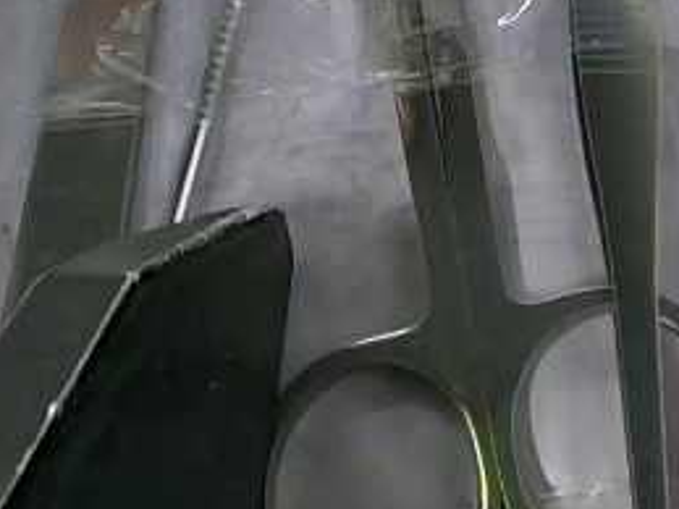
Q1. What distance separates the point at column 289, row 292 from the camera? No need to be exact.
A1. Around 10 centimetres.

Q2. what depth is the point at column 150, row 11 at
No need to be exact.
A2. 12 centimetres, roughly.

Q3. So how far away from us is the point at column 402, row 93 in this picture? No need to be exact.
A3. Looks like 11 centimetres.

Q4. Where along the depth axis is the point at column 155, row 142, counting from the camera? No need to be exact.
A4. Around 11 centimetres.

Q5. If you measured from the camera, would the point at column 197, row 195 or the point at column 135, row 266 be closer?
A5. Closer: the point at column 135, row 266

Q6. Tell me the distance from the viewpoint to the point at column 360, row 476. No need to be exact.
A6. Looks like 10 centimetres.

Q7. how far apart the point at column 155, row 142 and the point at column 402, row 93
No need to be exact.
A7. Around 3 centimetres.

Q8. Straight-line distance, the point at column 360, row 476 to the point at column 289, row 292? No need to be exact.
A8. Roughly 2 centimetres.

